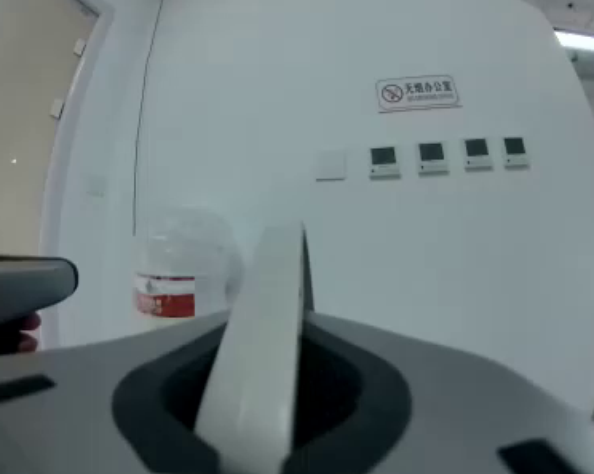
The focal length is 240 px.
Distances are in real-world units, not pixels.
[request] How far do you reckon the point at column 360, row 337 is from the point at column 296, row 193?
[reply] approximately 650 millimeters
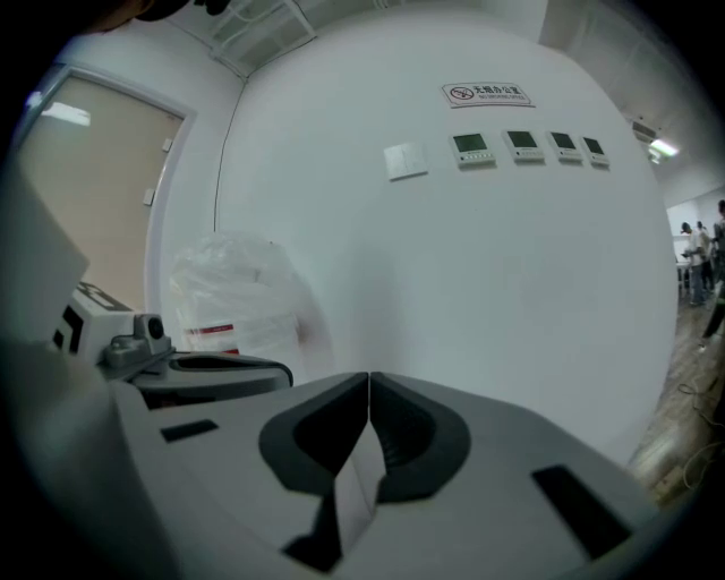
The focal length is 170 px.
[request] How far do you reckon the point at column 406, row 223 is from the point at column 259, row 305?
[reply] approximately 325 millimeters
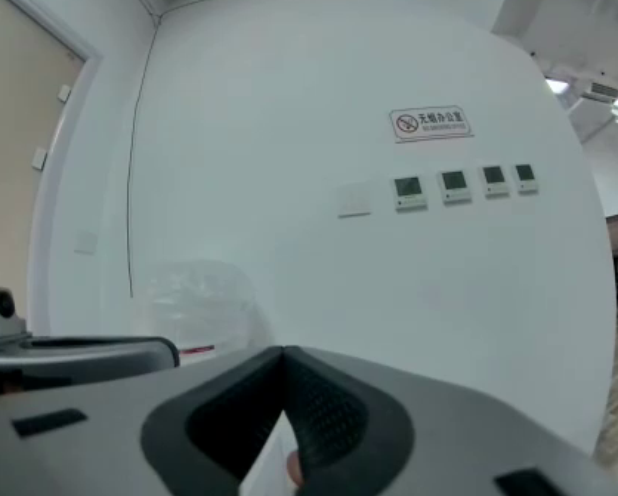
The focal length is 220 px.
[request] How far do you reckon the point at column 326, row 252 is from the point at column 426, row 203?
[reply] approximately 300 millimeters
